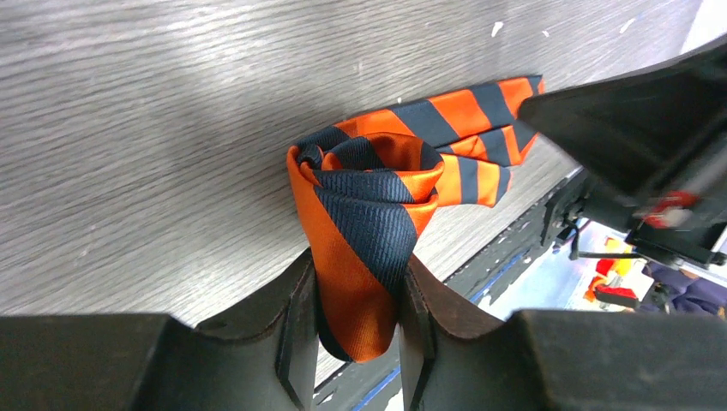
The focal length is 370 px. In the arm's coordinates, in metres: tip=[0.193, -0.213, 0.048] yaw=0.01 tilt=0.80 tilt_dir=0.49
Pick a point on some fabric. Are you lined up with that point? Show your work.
Fabric: at (420, 156)
Going straight down, the gripper lands at: (304, 215)
Offset right in the image ≈ 0.022 m
Offset up in the image ≈ 0.039 m
Image right, in the arm's axes = (cos(yaw), sin(yaw)) = (cos(0.01), sin(0.01)) = (1.000, 0.010)
Image up, in the arm's axes = (-sin(yaw), cos(yaw)) = (-0.010, 1.000)
Move = offset right × image right + offset up × image up = 0.022 × (1.000, 0.010) + 0.039 × (-0.010, 1.000) = (0.022, 0.039) m
New position = tip + move = (0.193, -0.213) + (0.022, 0.039) = (0.215, -0.174) m
Length of the move = √(0.022² + 0.039²) = 0.045 m
Lined up (within 0.02 m)? 0.045 ≥ 0.02, so no
